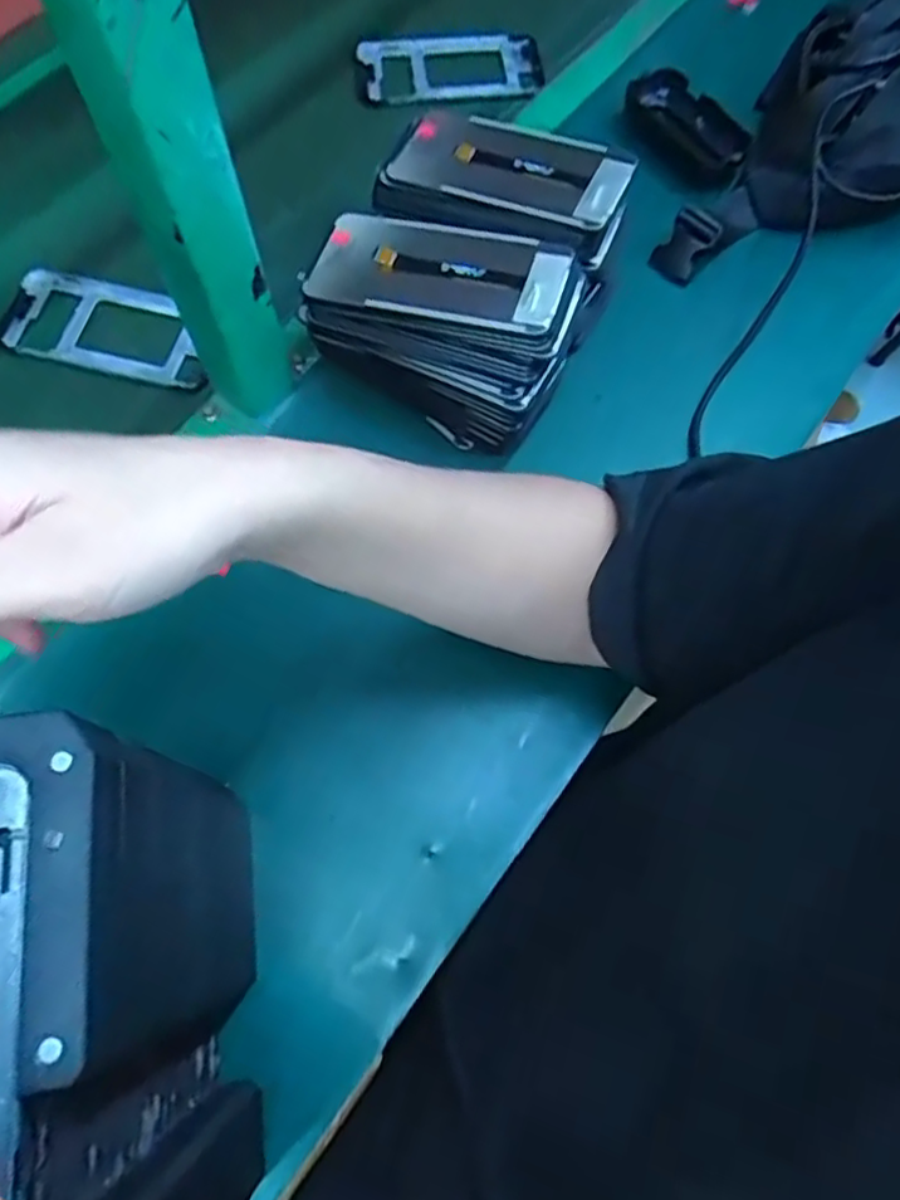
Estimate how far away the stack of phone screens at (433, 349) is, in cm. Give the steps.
Edges: (323, 243), (561, 376)
Actual size ~ 17.5 cm
Size in the image = sqrt((561 - 323)**2 + (376 - 243)**2) = 273 px
Focal length ~ 760 px
Depth = focal length * actual size / size in the image = 760 * 17.5 / 273 = 48.7 cm
